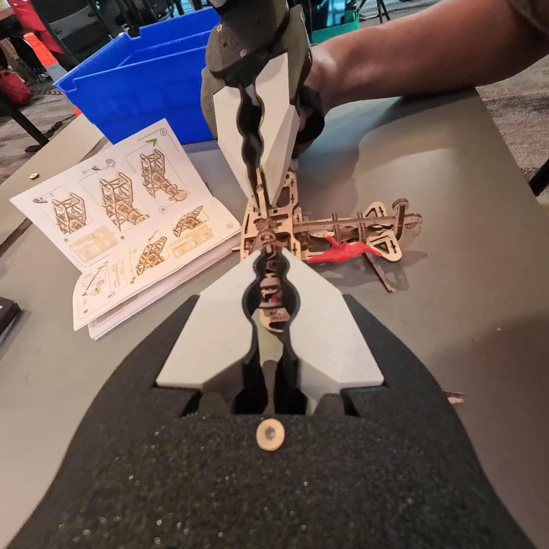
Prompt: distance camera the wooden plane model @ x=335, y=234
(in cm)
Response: 16.7 cm

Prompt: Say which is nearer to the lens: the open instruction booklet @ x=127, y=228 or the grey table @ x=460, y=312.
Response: the grey table

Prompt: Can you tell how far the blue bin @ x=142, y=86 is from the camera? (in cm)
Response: 29.0 cm

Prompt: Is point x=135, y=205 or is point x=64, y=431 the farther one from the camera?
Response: point x=135, y=205

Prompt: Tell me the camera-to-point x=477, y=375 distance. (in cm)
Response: 13.6 cm

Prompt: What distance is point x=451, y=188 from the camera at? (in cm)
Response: 21.2 cm

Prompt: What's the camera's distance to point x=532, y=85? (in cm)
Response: 130.3 cm

